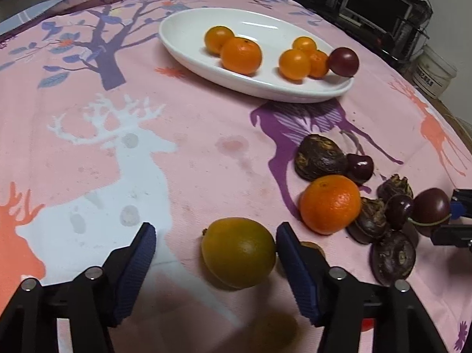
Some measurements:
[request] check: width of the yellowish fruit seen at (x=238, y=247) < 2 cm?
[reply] No
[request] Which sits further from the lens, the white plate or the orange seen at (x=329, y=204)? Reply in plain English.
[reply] That would be the white plate.
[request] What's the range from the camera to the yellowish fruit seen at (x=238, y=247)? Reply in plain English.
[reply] Around 10.6 cm.
